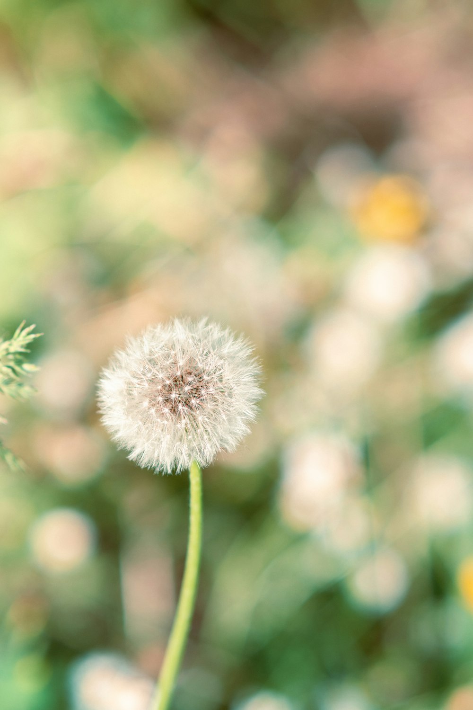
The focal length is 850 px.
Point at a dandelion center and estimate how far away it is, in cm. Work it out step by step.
Pixel: (179, 390)
Edges: (153, 407), (204, 374)
Size in the image = sqrt((204 - 153)^2 + (407 - 374)^2) = 61 px
Actual size: about 1.6 cm
Distance from the camera = focal length * actual size / size in the image = 850 * 1.6 / 61 = 22.3 cm
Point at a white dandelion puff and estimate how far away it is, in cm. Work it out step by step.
Pixel: (179, 394)
Edges: (107, 428), (254, 360)
Size in the image = sqrt((254 - 107)^2 + (428 - 360)^2) = 162 px
Actual size: about 4.1 cm
Distance from the camera = focal length * actual size / size in the image = 850 * 4.1 / 162 = 21.5 cm
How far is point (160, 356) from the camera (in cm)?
21.7
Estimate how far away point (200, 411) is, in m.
0.213
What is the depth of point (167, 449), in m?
0.209
